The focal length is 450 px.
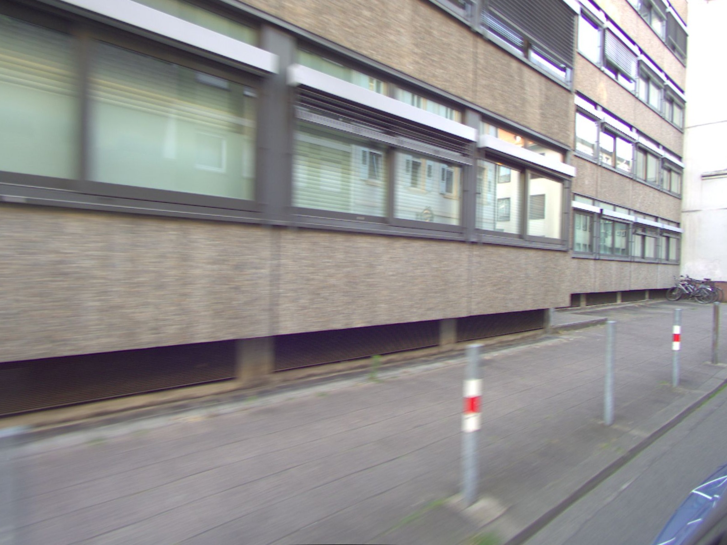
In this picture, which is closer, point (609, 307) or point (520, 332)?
point (520, 332)

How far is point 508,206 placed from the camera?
136 ft

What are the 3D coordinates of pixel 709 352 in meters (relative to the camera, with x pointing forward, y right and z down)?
(8.19, 6.04, 1.35)

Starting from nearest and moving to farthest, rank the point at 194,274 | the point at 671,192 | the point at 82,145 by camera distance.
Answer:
1. the point at 82,145
2. the point at 194,274
3. the point at 671,192

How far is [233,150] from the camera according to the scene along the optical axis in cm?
438

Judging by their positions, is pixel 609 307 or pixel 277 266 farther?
pixel 609 307

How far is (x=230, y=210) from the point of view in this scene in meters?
4.16

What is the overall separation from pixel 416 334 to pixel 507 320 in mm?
2517

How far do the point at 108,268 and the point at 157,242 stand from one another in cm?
42

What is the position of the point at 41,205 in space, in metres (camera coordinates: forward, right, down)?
(3.18, -2.34, -0.47)

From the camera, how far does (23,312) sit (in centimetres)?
312

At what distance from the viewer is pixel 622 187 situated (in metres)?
16.6

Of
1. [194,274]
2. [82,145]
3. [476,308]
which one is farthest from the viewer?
[476,308]

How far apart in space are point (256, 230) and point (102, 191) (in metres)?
1.39

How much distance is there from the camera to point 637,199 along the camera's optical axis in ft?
58.3

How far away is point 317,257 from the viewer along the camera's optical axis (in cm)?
489

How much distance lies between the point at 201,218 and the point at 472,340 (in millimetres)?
5099

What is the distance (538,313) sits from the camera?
9181mm

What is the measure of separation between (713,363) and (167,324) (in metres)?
8.02

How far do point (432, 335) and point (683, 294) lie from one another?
19.2 m

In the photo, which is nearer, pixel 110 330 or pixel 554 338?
pixel 110 330

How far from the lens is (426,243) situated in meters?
6.11

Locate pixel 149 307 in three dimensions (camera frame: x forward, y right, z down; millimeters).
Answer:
(3720, -1798, 284)
